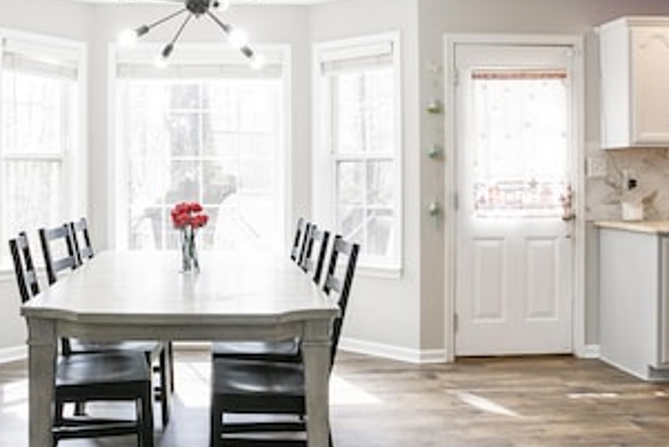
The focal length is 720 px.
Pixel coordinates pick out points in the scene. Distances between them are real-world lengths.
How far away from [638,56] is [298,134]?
216 cm

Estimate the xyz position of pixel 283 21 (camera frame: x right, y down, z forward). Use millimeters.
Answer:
(-371, -1442, 5056)

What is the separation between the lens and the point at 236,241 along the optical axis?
202 inches

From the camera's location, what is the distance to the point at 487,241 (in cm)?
494

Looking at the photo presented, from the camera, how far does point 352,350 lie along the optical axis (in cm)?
512

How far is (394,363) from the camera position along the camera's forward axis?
15.9ft

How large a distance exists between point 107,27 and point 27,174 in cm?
117

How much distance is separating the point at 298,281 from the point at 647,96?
112 inches

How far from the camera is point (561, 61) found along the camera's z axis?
4.96 meters

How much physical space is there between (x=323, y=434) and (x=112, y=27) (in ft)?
11.2

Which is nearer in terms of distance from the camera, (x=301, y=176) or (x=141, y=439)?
(x=141, y=439)

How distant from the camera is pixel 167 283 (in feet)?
9.50

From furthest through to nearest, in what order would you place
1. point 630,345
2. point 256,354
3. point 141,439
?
1. point 630,345
2. point 256,354
3. point 141,439

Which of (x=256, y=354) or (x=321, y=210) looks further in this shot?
(x=321, y=210)

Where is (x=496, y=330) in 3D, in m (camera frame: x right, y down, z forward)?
(1.02, 0.67, 5.01)

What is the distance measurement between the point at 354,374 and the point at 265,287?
1.83 metres

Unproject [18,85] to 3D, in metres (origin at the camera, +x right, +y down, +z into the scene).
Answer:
(-2.06, -0.90, 4.42)

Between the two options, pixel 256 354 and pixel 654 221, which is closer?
pixel 256 354

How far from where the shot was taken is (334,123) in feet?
16.7

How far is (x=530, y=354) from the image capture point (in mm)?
5067

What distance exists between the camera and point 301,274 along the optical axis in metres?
3.20

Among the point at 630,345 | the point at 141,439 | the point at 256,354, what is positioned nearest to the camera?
the point at 141,439

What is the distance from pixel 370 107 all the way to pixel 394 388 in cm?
185
